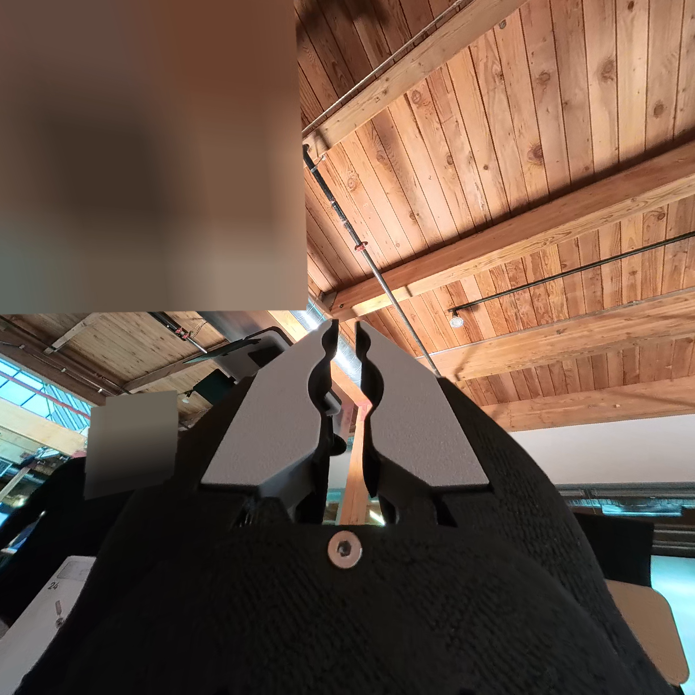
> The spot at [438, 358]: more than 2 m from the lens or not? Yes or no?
Yes.
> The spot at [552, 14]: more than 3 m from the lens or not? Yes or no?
No.
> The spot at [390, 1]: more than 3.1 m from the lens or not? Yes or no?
No.
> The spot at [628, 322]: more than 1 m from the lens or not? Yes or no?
Yes.
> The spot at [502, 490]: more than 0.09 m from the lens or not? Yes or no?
No.
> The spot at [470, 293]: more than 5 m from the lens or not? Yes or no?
No.
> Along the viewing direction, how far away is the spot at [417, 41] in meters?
~1.68 m.
